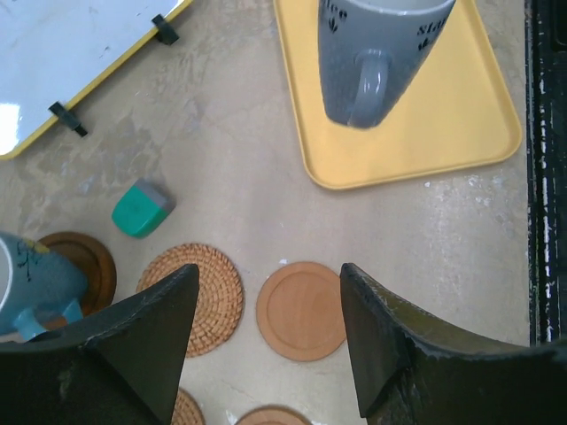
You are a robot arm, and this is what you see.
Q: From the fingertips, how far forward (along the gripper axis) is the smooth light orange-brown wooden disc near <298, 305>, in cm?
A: 7.4
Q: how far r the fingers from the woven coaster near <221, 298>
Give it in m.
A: 0.198
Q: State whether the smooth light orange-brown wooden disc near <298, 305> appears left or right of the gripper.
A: right
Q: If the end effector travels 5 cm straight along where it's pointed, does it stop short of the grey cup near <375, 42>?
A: Yes.
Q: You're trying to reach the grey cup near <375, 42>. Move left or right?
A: right
